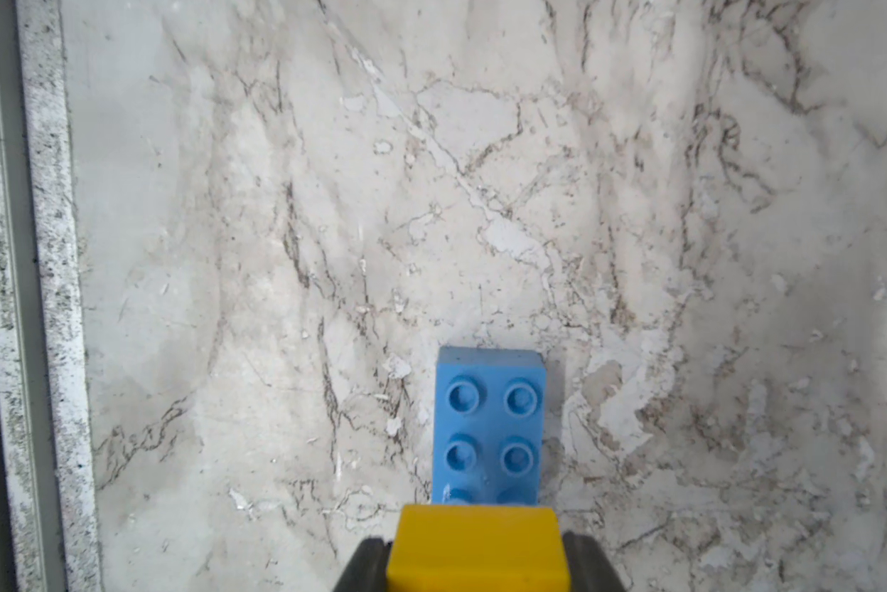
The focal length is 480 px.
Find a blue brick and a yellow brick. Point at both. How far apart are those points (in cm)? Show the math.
Blue brick: at (489, 421), depth ≈ 13.7 cm
Yellow brick: at (480, 582), depth ≈ 7.4 cm
Offset in the image plane ≈ 0.9 cm
Depth offset = 13.7 - 7.4 = 6.3 cm
Straight-line distance = sqrt(offset in the image plane^2 + depth offset^2) = sqrt(0.9^2 + 6.3^2) = 6.4 cm
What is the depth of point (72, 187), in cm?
14.6
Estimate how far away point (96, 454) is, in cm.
15.6
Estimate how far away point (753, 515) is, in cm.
16.3
